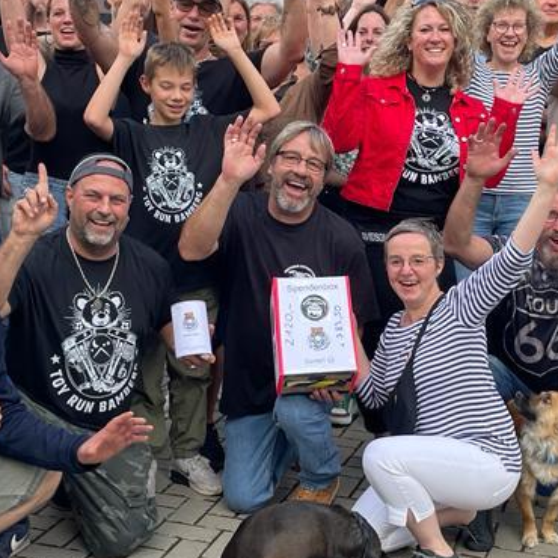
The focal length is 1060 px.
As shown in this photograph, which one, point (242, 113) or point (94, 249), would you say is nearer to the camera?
point (94, 249)

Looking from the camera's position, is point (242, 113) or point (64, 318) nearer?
point (64, 318)

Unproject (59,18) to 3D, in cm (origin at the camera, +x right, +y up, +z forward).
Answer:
(-114, 135, 554)

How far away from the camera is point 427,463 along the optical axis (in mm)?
4188

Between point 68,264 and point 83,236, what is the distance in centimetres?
15

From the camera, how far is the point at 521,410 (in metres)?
4.74

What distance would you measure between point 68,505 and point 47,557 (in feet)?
1.34

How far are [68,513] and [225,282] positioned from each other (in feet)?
4.27

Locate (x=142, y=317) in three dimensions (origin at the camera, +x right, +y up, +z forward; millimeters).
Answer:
(-586, -166, 4583)

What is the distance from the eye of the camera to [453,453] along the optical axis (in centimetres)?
421

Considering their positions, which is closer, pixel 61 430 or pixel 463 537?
pixel 61 430

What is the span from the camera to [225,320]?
16.6 feet

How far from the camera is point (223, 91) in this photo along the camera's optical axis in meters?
5.59

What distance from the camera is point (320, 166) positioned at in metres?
4.76

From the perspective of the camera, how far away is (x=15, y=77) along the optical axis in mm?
5006

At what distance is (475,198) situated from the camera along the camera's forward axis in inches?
190

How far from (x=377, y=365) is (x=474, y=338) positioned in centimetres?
44

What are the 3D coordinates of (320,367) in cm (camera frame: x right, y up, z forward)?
(18, -38, 461)

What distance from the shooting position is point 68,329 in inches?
174

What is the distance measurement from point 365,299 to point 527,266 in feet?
3.11

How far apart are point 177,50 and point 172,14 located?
724mm
